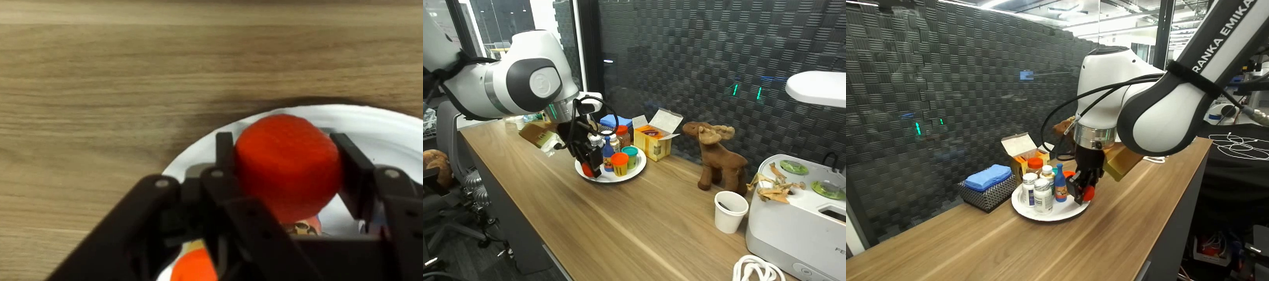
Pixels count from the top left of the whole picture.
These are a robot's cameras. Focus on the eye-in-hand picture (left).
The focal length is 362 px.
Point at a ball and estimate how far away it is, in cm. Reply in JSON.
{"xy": [288, 167], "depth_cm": 13.7}
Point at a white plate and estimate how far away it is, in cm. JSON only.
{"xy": [392, 125], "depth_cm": 16.9}
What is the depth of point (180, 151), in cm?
21.6
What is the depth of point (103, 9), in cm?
17.7
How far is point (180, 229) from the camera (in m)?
0.116
